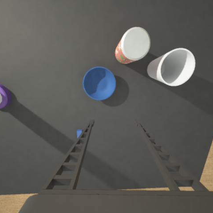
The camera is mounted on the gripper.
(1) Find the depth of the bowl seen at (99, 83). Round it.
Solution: 15 inches
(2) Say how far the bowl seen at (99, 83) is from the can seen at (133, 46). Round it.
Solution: 7 inches
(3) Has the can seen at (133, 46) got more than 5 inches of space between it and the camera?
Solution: yes
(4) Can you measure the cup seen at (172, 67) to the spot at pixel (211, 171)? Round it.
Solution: 90 inches
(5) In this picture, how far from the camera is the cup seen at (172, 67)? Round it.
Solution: 13 inches
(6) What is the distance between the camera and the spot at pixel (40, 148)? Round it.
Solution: 18 inches
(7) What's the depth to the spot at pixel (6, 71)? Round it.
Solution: 14 inches
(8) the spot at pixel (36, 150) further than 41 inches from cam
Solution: no
